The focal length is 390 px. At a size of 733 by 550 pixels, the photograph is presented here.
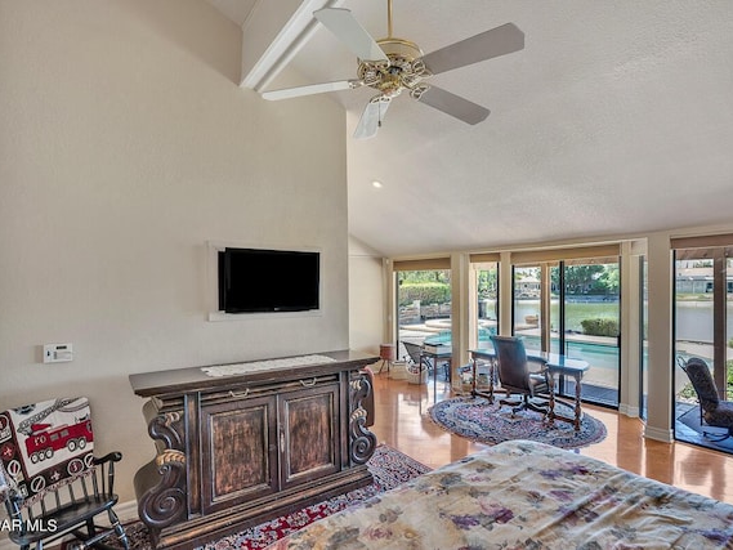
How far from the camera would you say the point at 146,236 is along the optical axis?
270cm

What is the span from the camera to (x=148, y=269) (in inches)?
106

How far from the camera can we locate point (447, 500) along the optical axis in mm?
1506

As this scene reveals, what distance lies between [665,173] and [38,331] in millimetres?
4687

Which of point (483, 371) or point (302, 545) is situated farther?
point (483, 371)

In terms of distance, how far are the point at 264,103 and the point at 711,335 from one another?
5.01m

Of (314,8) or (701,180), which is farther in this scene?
(701,180)

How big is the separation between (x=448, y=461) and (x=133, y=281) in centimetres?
295

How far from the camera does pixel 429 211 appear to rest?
524cm

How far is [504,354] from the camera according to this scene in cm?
456

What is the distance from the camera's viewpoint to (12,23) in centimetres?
236

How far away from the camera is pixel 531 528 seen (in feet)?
4.29

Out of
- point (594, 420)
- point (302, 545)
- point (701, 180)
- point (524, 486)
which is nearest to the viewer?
point (302, 545)

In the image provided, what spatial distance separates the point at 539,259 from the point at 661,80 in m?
3.29

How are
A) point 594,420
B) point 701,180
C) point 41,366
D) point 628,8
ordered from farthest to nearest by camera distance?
point 594,420 → point 701,180 → point 41,366 → point 628,8

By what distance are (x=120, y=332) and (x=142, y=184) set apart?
1.01 m

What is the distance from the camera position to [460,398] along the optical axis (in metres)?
5.44

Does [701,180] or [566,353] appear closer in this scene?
[701,180]

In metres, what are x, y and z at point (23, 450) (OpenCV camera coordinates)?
(-1.84, 0.94, 2.13)

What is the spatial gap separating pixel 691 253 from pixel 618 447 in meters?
2.16

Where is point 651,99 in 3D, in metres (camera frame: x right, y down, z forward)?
(1.90, -1.17, 2.52)

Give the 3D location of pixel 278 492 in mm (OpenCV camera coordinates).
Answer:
(-586, 1464, 2618)

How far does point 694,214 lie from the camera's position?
11.8 ft
